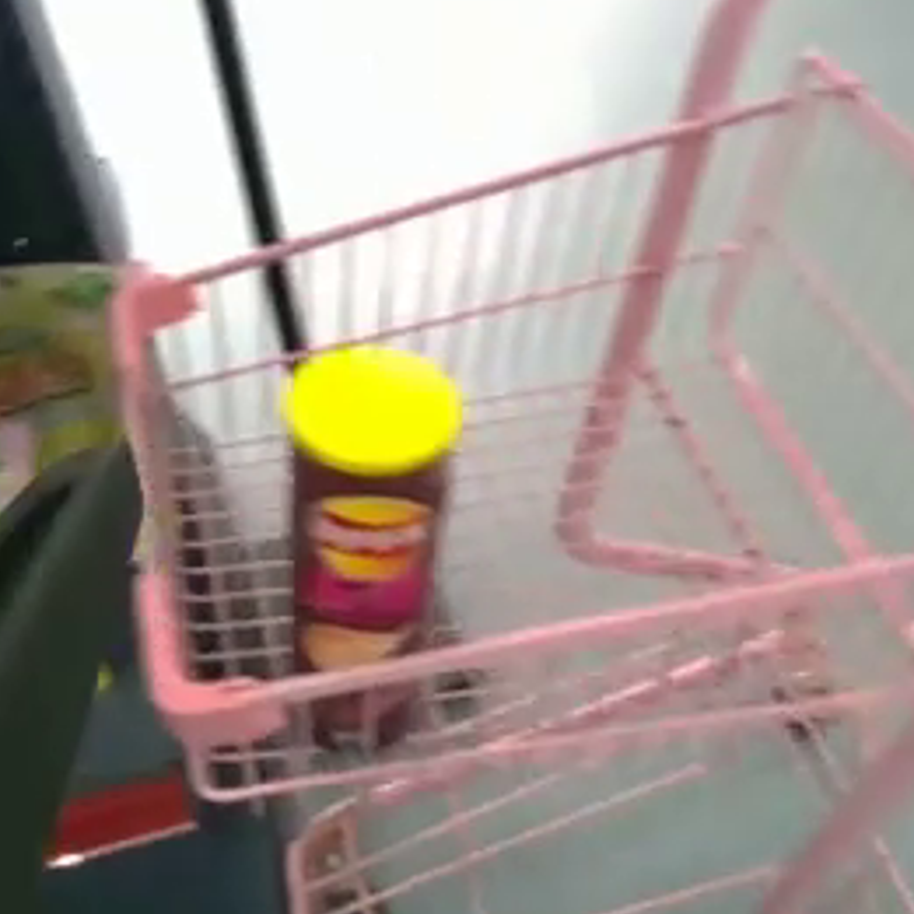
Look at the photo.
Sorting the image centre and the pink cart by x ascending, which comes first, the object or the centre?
the centre

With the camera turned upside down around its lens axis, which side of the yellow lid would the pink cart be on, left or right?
left

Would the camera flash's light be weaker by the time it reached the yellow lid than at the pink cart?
no

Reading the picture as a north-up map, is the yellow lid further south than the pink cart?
no

